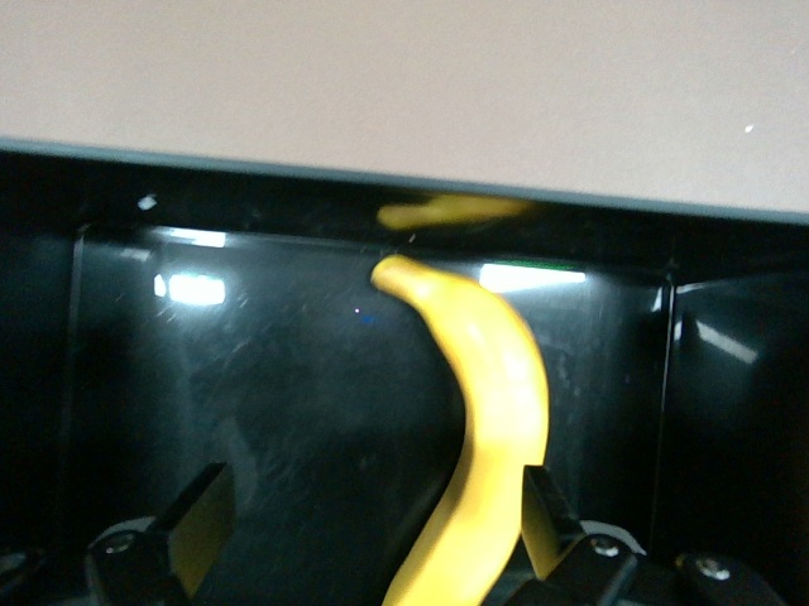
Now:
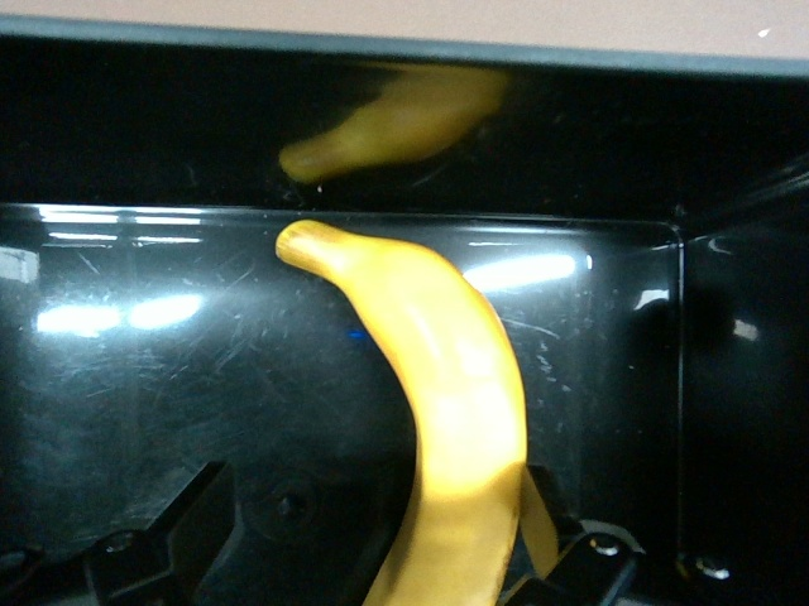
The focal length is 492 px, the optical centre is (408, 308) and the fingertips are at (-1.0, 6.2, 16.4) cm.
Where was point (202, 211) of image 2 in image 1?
[313, 242]
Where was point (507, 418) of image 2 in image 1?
[535, 415]
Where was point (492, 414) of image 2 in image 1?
[526, 409]
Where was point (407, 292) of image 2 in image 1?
[470, 317]
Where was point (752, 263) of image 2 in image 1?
[724, 308]
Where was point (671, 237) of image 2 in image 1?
[665, 282]
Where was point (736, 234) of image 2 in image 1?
[714, 286]
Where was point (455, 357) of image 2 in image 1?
[502, 367]
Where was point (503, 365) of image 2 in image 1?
[536, 376]
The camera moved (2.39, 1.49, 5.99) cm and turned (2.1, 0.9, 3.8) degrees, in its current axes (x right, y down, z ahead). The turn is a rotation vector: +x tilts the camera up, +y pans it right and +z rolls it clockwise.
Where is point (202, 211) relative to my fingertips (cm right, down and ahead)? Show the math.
Match in image 1: (313, 242)
Lens distortion: small
Without the rotation = (313, 242) rotated by (-2.1, -0.9, -3.8) degrees = (302, 267)
Shift in x = 302 − 202 = 100 px
Pixels from centre = 302 − 408 = -106 px
Depth = (focal length × move right − pixels from centre × move ahead) ÷ shift = (492 × 2.39 − (-106) × 5.99) ÷ 100 = (1175.88 − (-634.94)) ÷ 100 = 1810.82 ÷ 100 = 18.1 cm
Right of the camera = (x − centre x) × depth ÷ focal length = (202 − 408) × 18.1 ÷ 492 = -7.6 cm
Down from the camera = (y − centre y) × depth ÷ focal length = (211 − 308) × 18.1 ÷ 492 = -3.6 cm
Offset = (right, down, depth) − fingertips = (-7.6, -3.6, 18.1) − (-1.0, 6.2, 16.4) = (-6.6, -9.8, 1.7) cm
Between the fingers? no
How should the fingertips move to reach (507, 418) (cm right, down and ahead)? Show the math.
Match in image 1: (535, 415)
Lens distortion: small
Without the rotation = (535, 415) rotated by (-2.1, -0.9, -3.8) degrees = (535, 425)
Shift in x = 535 − 507 = 28 px
Pixels from centre = 535 − 408 = 127 px
Depth = (focal length × move right − pixels from centre × move ahead) ÷ shift = (492 × 2.39 − 127 × 5.99) ÷ 28 = (1175.88 − 760.73) ÷ 28 = 415.15 ÷ 28 = 14.8 cm
Right of the camera = (x − centre x) × depth ÷ focal length = (507 − 408) × 14.8 ÷ 492 = 3.0 cm
Down from the camera = (y − centre y) × depth ÷ focal length = (418 − 308) × 14.8 ÷ 492 = 3.3 cm
Offset = (right, down, depth) − fingertips = (3.0, 3.3, 14.8) − (-1.0, 6.2, 16.4) = (4.0, -2.9, -1.6) cm
Between the fingers? no
